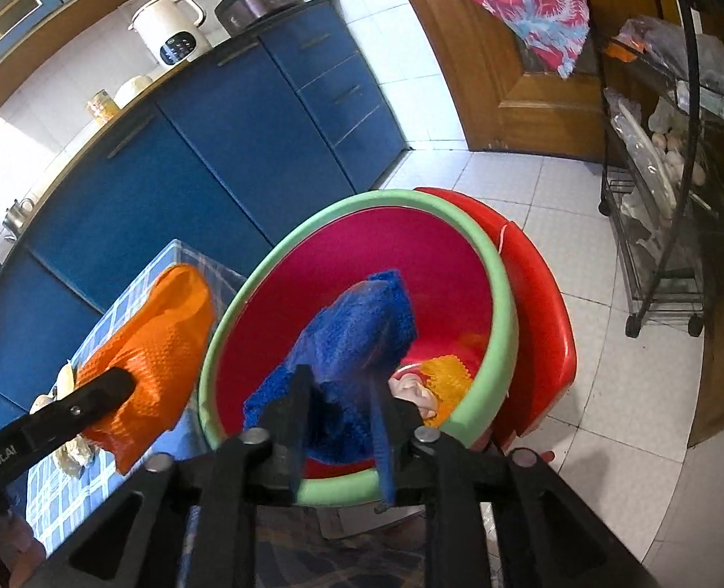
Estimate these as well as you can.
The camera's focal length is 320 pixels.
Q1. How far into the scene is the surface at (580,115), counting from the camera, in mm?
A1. 728 millimetres.

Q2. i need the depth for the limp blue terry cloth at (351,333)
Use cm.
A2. 11.8 centimetres.

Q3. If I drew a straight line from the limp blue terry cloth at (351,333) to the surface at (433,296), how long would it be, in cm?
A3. 22.6 centimetres.

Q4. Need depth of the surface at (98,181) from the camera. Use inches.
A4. 20.3 inches.

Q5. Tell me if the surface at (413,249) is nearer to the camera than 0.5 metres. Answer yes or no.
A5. Yes.

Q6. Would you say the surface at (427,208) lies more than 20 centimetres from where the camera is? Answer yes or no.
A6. Yes.

